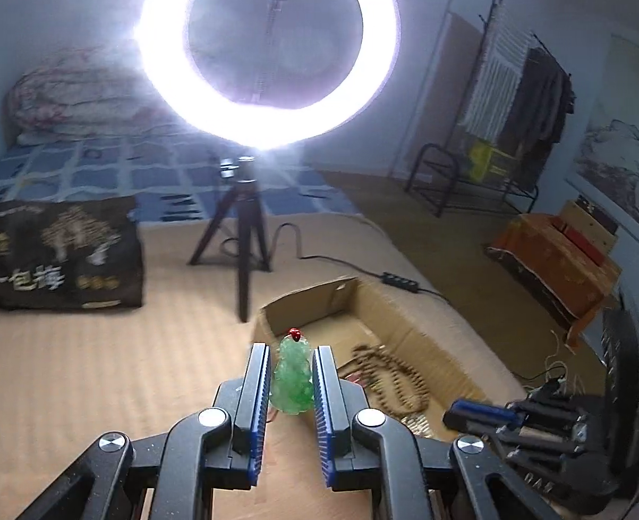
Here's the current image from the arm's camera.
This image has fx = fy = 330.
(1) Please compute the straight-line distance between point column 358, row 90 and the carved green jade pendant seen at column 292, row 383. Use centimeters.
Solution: About 31.9 centimeters.
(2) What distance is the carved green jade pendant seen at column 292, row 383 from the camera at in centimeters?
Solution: About 11.7 centimeters.
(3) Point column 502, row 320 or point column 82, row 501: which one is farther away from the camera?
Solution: Point column 502, row 320.
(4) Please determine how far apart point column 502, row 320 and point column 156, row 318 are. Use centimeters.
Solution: About 130.2 centimeters.
